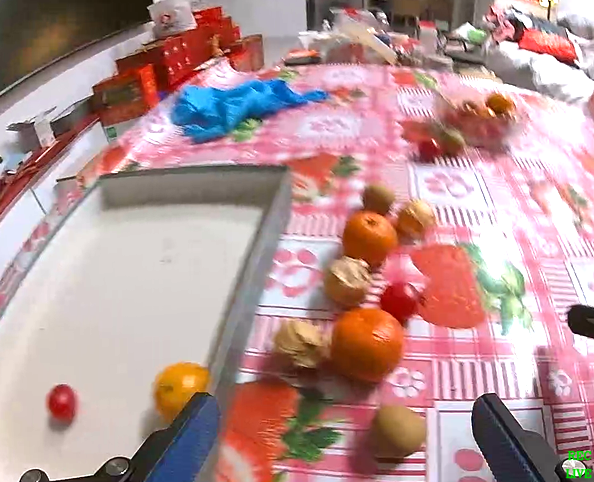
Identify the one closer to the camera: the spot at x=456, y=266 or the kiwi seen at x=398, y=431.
the kiwi seen at x=398, y=431
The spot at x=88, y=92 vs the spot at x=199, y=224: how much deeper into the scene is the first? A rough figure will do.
about 60 in
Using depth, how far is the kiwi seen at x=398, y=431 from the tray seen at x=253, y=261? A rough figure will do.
about 5 in
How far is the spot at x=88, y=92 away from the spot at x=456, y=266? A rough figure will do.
about 96 in
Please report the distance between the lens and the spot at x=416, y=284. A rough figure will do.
about 8 in
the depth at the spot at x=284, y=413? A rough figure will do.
about 6 in
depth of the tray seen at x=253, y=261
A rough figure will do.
about 8 in
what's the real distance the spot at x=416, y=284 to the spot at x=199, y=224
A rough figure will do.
about 7 in
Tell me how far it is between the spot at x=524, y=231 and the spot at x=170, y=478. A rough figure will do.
about 12 in
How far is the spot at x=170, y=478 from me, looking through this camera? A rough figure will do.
about 3 in
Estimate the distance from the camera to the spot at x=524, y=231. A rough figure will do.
about 10 in
